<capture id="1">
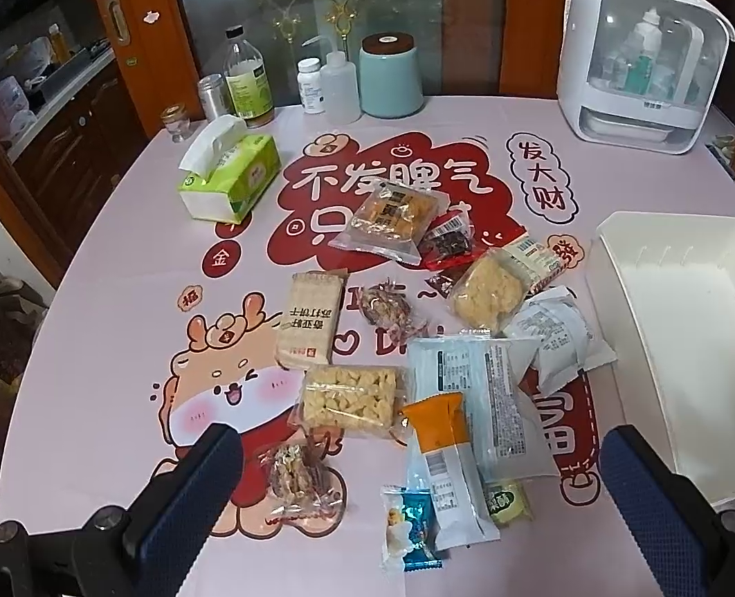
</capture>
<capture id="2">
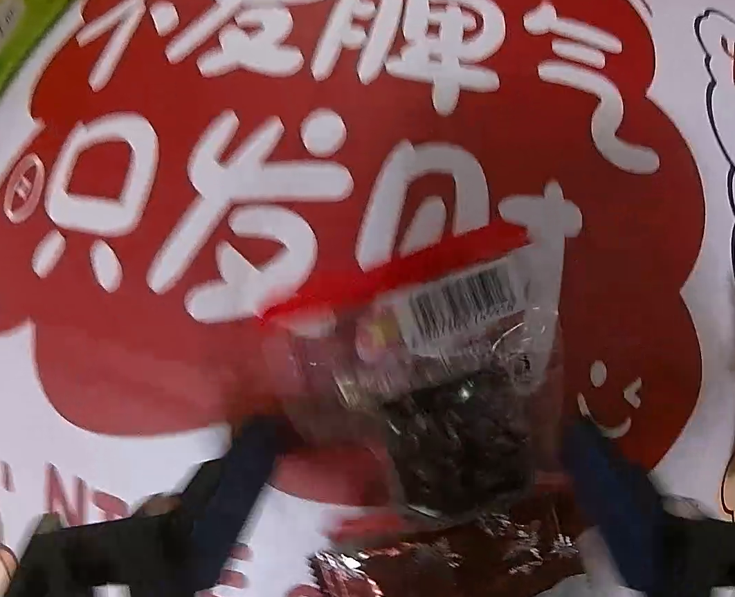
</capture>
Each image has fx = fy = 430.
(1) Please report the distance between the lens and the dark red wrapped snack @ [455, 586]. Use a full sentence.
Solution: The estimated depth of the dark red wrapped snack @ [455, 586] from the camera is 10.2cm.
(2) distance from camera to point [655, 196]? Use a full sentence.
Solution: The range from the camera to point [655, 196] is 13.3cm.
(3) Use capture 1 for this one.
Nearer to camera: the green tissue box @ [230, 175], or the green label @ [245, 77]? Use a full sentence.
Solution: Between the green tissue box @ [230, 175] and the green label @ [245, 77], the one that comes first in depth is the green tissue box.
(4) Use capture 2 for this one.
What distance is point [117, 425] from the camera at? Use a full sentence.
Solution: The z-distance from the camera to point [117, 425] is 12.4cm.
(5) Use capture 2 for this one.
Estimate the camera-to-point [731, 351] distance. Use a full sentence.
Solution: Seen from the camera, point [731, 351] lies at a depth of 12.2cm.
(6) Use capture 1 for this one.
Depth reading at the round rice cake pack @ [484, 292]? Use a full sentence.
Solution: Along the camera's viewing axis, the round rice cake pack @ [484, 292] is 41.3cm out.
